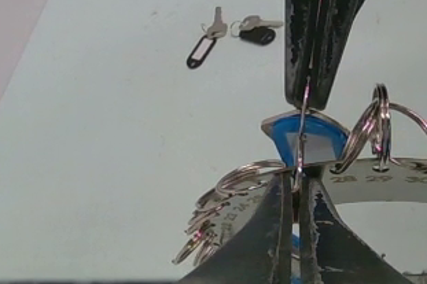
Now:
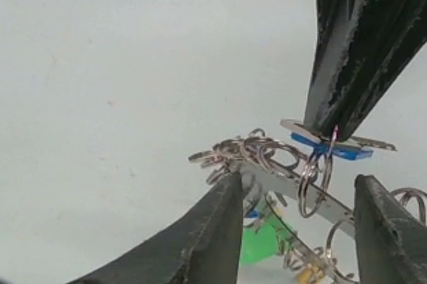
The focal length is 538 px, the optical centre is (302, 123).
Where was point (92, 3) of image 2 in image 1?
[189, 81]
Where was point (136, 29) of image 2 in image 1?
[228, 96]
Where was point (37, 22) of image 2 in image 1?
[146, 108]
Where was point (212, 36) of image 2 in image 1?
hidden
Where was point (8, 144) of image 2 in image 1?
[133, 220]
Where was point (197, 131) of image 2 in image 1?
hidden
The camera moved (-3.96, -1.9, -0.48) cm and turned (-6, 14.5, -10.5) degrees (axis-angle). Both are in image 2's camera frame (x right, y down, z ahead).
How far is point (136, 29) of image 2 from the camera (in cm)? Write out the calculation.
Match in image 1: (228, 96)
Lens distortion: small
Without the rotation = (228, 96) rotated by (6, -14.5, 10.5) degrees = (92, 8)
Parallax in x = 92 − 136 = -44 px
Pixels from centre = 92 − 302 = -210 px
Depth = (focal length × move right − pixels from centre × move ahead) ÷ parallax = (538 × (-3.96) − (-210) × (-0.48)) ÷ (-44) = (-2130.48 − 100.8) ÷ (-44) = -2231.28 ÷ (-44) = 50.7 cm
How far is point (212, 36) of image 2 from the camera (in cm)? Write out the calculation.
Match in image 1: hidden, so can't triangulate
Estimated depth ≈ 50.4 cm
